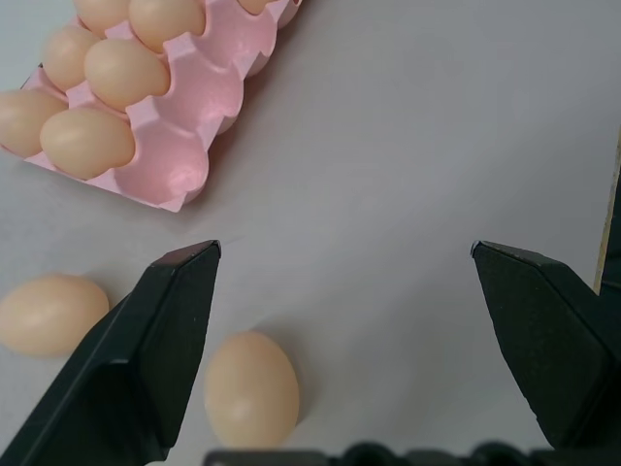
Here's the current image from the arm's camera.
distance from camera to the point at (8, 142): 209 mm
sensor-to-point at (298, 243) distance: 194 mm
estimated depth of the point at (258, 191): 211 mm
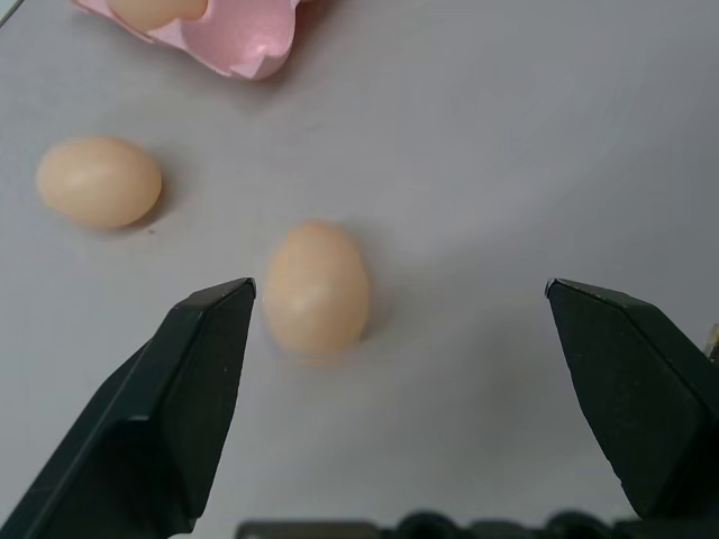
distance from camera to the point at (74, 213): 175 mm
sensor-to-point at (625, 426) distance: 74 mm
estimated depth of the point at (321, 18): 213 mm
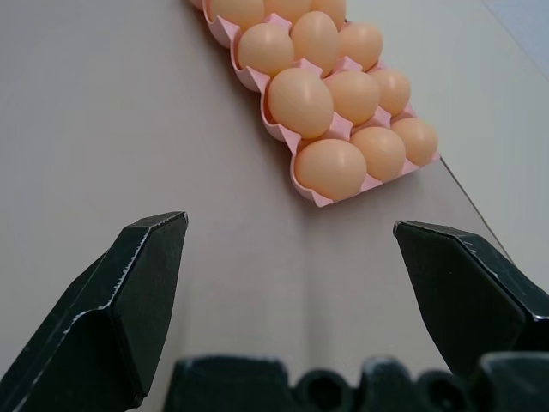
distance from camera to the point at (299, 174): 209 mm
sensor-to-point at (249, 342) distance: 169 mm
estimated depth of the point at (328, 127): 218 mm
